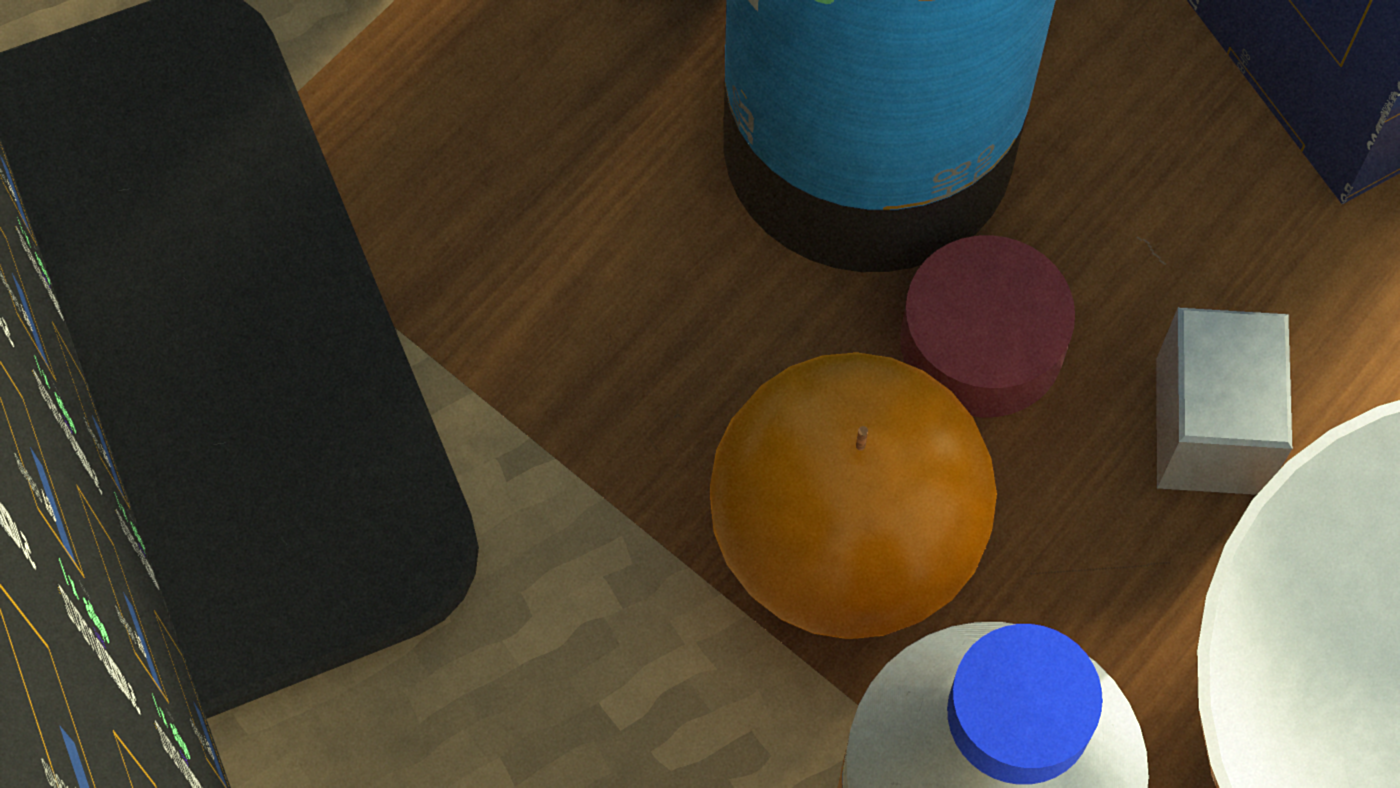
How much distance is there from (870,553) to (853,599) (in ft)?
0.048

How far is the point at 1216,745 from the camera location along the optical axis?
0.617 metres

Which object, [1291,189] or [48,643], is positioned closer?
[48,643]

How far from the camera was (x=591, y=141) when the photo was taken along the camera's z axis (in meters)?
0.755

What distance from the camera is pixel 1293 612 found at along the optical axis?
0.677 metres

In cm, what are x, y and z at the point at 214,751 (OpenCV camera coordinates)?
(-11.1, 8.2, 57.2)

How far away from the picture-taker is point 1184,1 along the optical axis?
2.545ft

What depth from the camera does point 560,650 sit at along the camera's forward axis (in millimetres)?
692

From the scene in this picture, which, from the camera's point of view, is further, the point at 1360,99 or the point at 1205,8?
the point at 1205,8

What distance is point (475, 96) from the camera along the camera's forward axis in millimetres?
761

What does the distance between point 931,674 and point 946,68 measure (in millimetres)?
172

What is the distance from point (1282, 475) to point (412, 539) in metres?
0.236

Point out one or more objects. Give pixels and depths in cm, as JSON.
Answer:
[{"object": "block", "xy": [1223, 401], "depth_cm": 68.1}]

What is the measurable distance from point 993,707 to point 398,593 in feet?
0.769

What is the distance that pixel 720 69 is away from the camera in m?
0.765

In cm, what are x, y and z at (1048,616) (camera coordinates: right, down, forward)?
(9.7, 6.2, 69.6)

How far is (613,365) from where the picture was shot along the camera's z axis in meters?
0.726

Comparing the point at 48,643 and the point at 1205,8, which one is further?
the point at 1205,8
